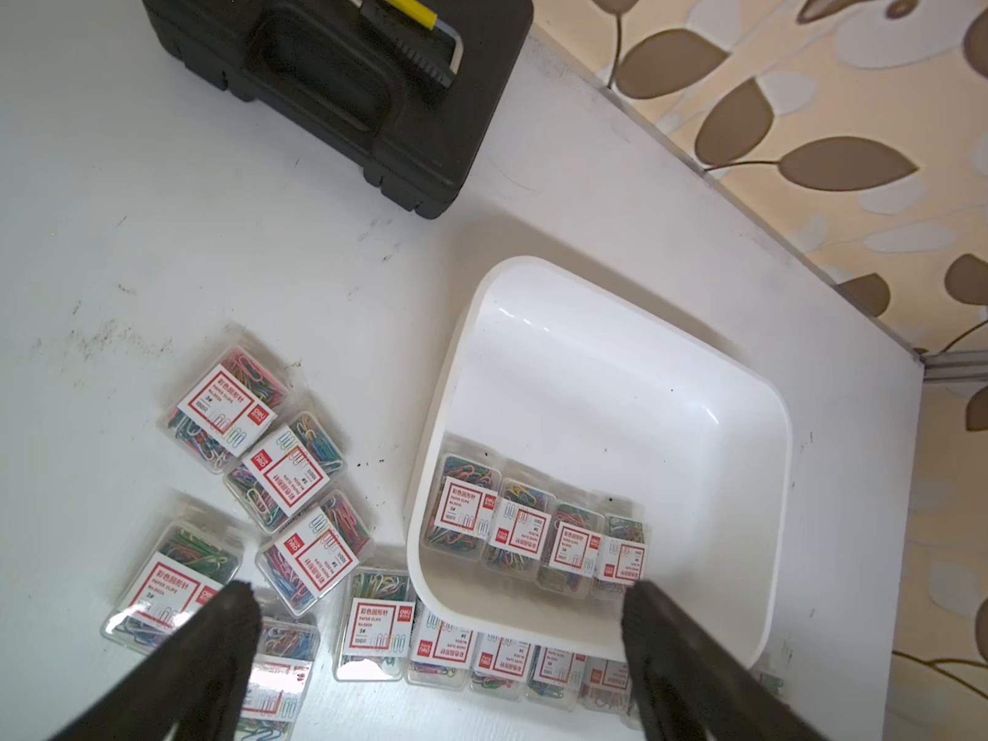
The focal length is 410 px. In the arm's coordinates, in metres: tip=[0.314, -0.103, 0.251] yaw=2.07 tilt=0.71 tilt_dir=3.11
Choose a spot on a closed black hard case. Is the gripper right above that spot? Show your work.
Closed black hard case: pixel (351, 83)
Spot straight below the gripper: (321, 485)
Offset right in the image ≈ 0.008 m
Offset up in the image ≈ 0.270 m
Image right, in the arm's axes = (cos(yaw), sin(yaw)) = (cos(2.07), sin(2.07)) = (-0.479, 0.878)
Image up, in the arm's axes = (-sin(yaw), cos(yaw)) = (-0.878, -0.479)
Move = offset right × image right + offset up × image up = 0.008 × (-0.479, 0.878) + 0.270 × (-0.878, -0.479) = (-0.241, -0.122) m
Goal = tip + move = (0.314, -0.103) + (-0.241, -0.122) = (0.073, -0.225) m
Distance to move = √((-0.241)² + (-0.122)²) = 0.270 m
Lined up (within 0.02 m)? 0.270 ≥ 0.02, so no
